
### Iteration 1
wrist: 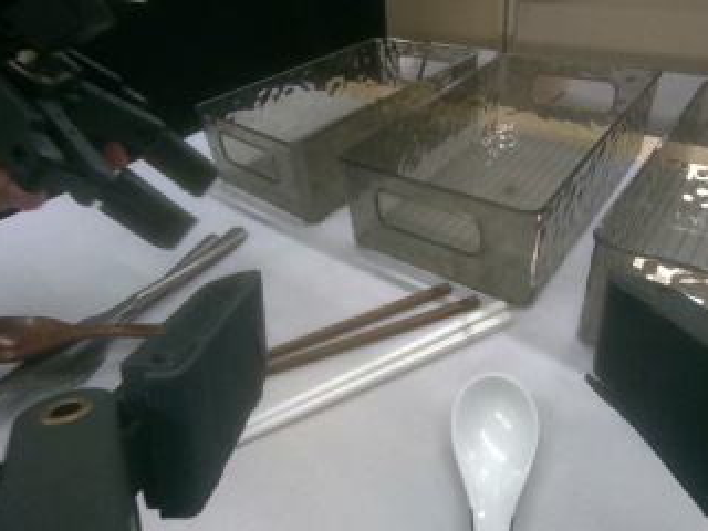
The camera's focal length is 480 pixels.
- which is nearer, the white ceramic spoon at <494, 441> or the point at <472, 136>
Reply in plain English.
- the white ceramic spoon at <494, 441>

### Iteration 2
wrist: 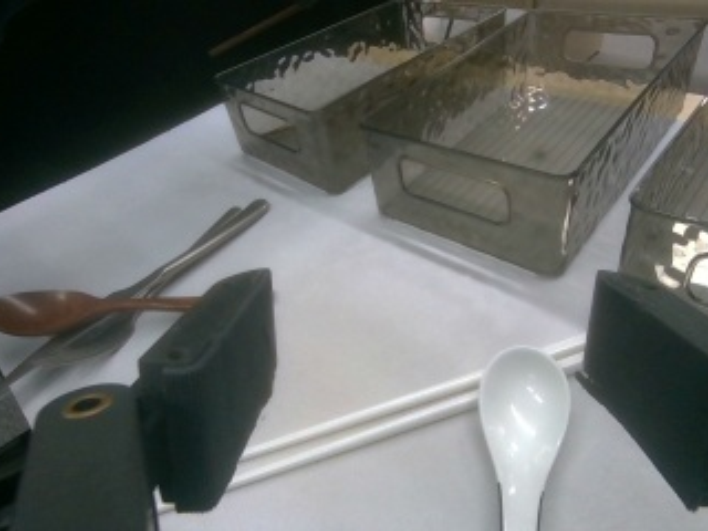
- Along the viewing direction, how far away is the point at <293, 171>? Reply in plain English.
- 439 millimeters.
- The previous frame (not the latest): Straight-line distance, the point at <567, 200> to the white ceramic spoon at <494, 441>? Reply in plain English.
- ~155 millimeters

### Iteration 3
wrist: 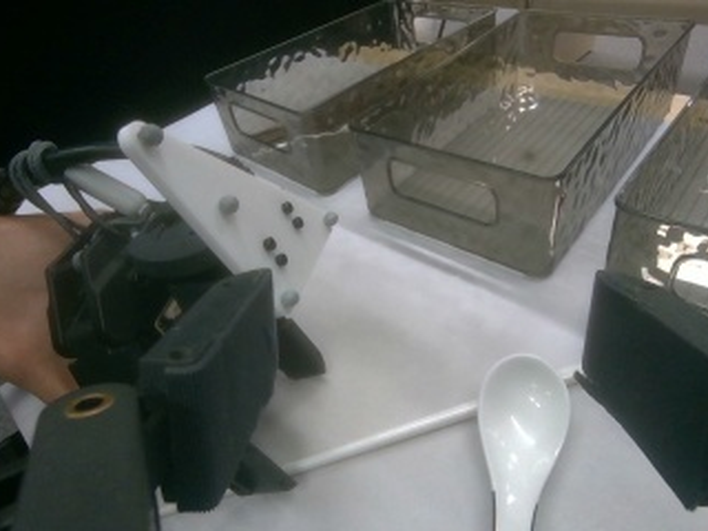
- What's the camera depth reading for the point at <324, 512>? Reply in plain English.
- About 223 millimeters.
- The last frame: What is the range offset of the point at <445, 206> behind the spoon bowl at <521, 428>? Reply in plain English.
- About 102 millimeters further away.

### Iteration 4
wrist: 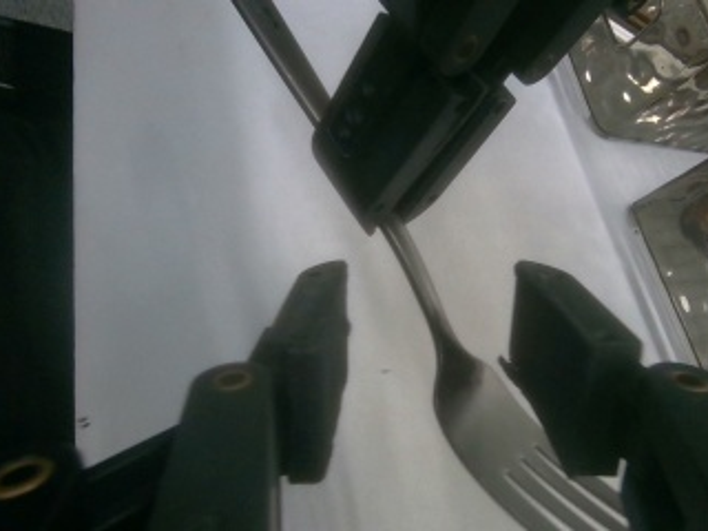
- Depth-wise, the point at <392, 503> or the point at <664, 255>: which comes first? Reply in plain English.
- Should be the point at <392, 503>.
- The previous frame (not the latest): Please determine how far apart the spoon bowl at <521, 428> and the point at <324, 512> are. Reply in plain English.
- roughly 100 millimeters
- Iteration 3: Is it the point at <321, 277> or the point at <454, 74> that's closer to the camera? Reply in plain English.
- The nearer one is the point at <321, 277>.
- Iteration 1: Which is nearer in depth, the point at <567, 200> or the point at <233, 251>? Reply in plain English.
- The point at <567, 200>, I think.
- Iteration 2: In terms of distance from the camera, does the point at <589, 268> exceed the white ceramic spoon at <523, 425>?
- Yes.
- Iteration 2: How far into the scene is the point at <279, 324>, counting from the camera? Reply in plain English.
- Somewhere near 316 millimeters.
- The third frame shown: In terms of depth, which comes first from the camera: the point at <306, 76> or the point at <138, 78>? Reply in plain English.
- The point at <306, 76> is in front.
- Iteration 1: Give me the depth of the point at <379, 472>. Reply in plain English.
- The point at <379, 472> sits about 241 millimeters away.
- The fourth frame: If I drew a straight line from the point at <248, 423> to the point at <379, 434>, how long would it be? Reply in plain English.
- Roughly 113 millimeters.
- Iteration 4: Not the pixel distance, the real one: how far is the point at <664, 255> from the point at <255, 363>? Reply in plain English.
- I get 247 millimeters.
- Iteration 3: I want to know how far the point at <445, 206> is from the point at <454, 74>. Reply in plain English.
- 154 millimeters
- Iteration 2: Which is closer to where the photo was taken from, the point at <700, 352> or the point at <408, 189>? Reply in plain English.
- It's the point at <700, 352>.
